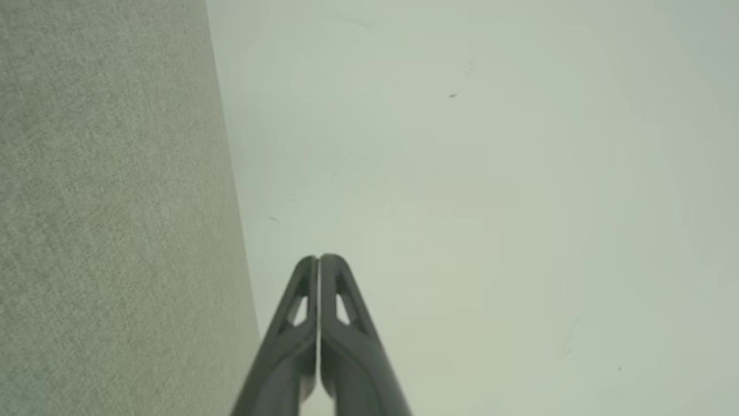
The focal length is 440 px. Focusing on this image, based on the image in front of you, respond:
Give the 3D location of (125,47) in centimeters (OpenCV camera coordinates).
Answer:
(-13.1, -8.7, 22.9)

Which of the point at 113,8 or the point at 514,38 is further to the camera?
the point at 514,38

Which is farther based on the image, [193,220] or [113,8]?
[193,220]

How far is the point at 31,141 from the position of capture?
15.4 centimetres

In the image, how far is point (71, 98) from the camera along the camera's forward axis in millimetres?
178

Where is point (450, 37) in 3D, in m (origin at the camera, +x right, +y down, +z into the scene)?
(0.084, -0.177, 0.489)

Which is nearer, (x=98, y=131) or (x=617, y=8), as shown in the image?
(x=98, y=131)

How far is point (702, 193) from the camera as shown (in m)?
0.545

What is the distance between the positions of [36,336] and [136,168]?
11.1 centimetres

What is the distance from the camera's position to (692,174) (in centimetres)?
53.8

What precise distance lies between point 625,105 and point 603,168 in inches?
2.76

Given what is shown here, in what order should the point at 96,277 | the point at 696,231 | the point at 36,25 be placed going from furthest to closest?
the point at 696,231
the point at 96,277
the point at 36,25

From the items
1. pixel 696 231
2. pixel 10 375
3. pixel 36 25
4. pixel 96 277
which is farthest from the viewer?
pixel 696 231

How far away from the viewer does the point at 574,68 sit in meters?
0.501

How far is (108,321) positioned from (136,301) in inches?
1.08

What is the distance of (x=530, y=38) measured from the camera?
491 mm

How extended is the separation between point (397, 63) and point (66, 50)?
364 mm

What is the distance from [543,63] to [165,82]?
0.389 meters

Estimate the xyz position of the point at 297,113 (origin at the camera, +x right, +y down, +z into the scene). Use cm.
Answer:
(-8.2, -10.8, 50.5)

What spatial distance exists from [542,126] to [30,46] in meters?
0.483

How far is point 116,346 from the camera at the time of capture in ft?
0.662

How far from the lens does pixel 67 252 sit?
170mm

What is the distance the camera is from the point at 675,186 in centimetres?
54.2
